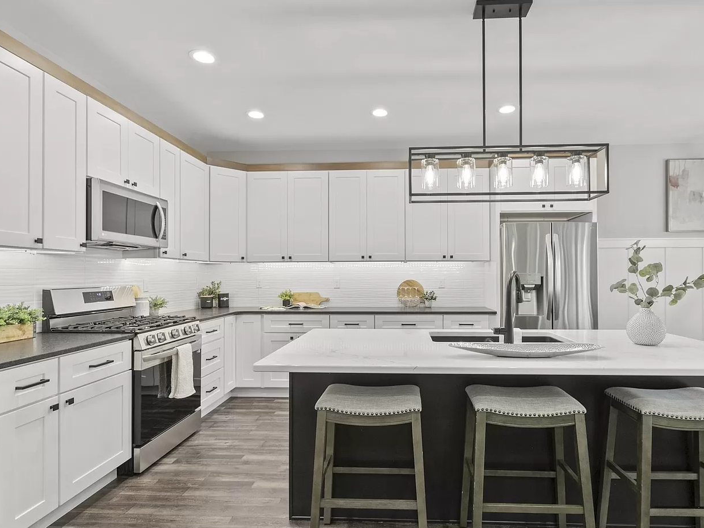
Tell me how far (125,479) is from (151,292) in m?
1.86

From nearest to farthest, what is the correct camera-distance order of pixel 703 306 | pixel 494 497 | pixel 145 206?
pixel 494 497, pixel 145 206, pixel 703 306

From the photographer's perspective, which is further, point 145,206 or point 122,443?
point 145,206

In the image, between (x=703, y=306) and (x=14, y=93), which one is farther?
(x=703, y=306)

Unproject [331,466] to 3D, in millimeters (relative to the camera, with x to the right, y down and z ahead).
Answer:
(-96, 991, 2264)

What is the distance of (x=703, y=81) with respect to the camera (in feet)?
10.8

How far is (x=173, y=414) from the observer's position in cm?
339

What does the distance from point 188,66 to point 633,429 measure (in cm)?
353

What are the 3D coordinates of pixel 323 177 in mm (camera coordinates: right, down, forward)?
(-304, -948, 5100)

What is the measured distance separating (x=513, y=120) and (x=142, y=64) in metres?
3.11

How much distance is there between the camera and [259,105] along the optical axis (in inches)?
159

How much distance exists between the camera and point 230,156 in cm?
558

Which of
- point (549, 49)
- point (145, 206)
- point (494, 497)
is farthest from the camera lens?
point (145, 206)

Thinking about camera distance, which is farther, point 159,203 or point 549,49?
point 159,203

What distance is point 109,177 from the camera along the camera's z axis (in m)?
3.31

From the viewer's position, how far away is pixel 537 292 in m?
4.52

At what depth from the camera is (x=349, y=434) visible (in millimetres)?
2331

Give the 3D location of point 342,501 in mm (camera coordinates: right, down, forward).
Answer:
(-35, 1024, 1987)

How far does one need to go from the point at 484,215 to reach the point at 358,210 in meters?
1.37

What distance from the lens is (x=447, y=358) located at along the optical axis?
2063 mm

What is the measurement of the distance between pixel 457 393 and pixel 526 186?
3.13 m

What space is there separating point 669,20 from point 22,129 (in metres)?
3.60

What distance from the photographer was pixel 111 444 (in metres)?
2.82
